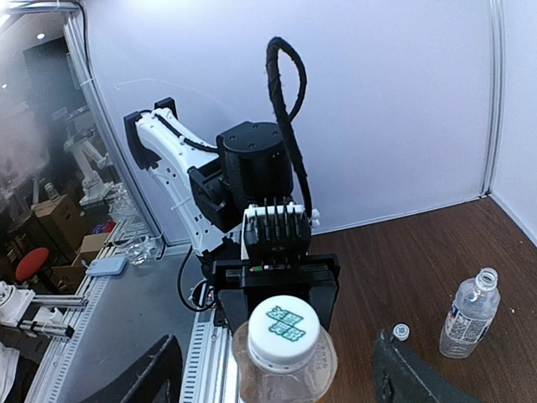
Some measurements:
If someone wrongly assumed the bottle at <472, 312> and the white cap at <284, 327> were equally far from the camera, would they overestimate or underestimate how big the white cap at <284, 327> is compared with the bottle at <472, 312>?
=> overestimate
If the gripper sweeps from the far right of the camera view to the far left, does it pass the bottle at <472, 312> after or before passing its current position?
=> before
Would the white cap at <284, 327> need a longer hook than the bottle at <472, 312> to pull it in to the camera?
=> no
